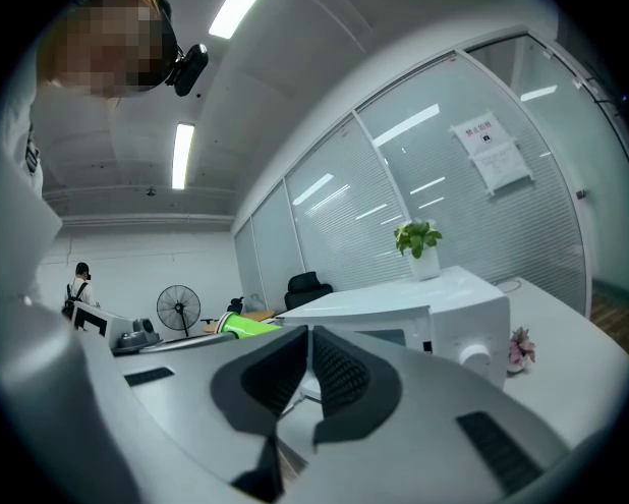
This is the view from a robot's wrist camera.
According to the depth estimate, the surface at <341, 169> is 1.21m from the camera.
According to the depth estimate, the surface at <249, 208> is 2.41m from the camera.
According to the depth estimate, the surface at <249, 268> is 2.62m from the camera.
